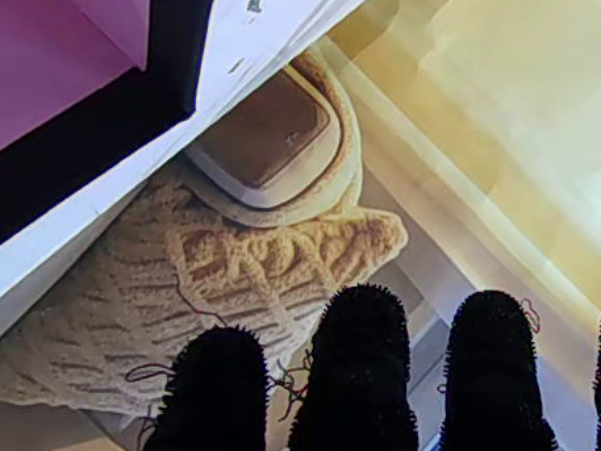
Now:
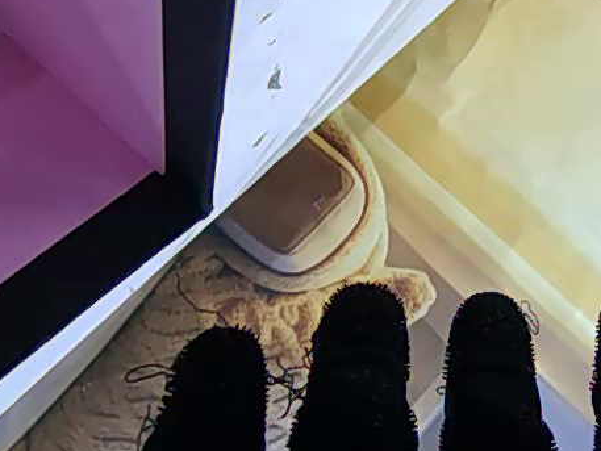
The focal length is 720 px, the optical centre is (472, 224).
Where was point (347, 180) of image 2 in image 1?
[323, 117]
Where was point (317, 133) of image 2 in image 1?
[293, 66]
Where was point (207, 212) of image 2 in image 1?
[188, 114]
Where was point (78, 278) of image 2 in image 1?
[52, 173]
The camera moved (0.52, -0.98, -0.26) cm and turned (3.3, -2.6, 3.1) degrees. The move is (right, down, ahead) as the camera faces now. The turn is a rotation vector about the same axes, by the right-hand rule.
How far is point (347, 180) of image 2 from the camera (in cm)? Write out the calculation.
Same point in image 1: (323, 117)
Lens distortion: small
Without the rotation = (323, 117) rotated by (-3.3, 2.6, -3.1) degrees = (353, 167)
Disparity in y = 167 - 180 = -13 px
Pixels from centre = 167 - 224 = -57 px
Depth = (focal length · move down - pixels from centre · move ahead) / disparity = (720 · (-0.98) - (-57) · (-0.26)) / (-13) = (-705.6 - 14.82) / (-13) = -720.42 / (-13) = 55.4 cm
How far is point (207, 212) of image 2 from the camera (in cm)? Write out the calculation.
Same point in image 1: (188, 114)
Lens distortion: small
Without the rotation = (188, 114) rotated by (-3.3, 2.6, -3.1) degrees = (223, 172)
Disparity in y = 172 - 212 = -40 px
Pixels from centre = 172 - 224 = -52 px
Depth = (focal length · move down - pixels from centre · move ahead) / disparity = (720 · (-0.98) - (-52) · (-0.26)) / (-40) = (-705.6 - 13.52) / (-40) = -719.12 / (-40) = 18.0 cm
